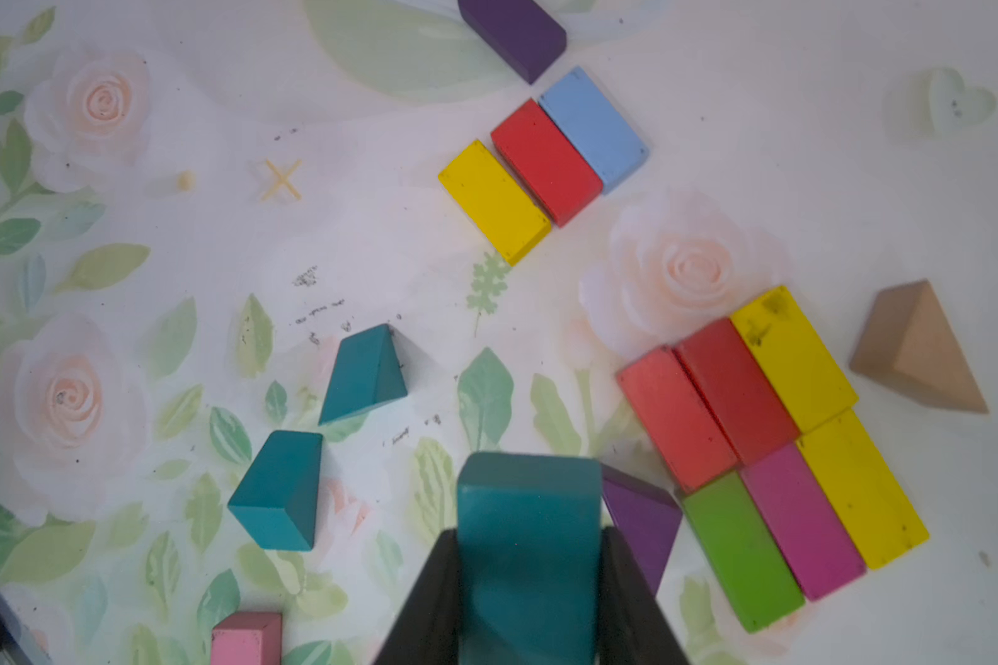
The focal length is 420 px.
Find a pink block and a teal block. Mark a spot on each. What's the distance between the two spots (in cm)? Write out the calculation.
Pink block: pixel (822, 556), depth ≈ 18.8 cm
Teal block: pixel (528, 532), depth ≈ 8.3 cm
Offset across the image ≈ 14.5 cm
Depth offset = 18.8 - 8.3 = 10.5 cm
Total distance = √(offset across the image² + depth offset²) = √(14.5² + 10.5²) = 17.9 cm
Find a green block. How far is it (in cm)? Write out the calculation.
Location: (759, 584)
Edges: (713, 568), (771, 537)
Size in the image = √((771 - 713)² + (568 - 537)²) = 66 px
True size ≈ 2.9 cm
Distance from the camera = focal length × true size / size in the image = 420 × 2.9 / 66 = 18.5 cm
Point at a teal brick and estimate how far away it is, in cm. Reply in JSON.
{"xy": [368, 380], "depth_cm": 20.6}
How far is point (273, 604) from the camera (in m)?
0.22
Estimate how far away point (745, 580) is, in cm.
19.1
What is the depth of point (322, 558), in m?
0.22
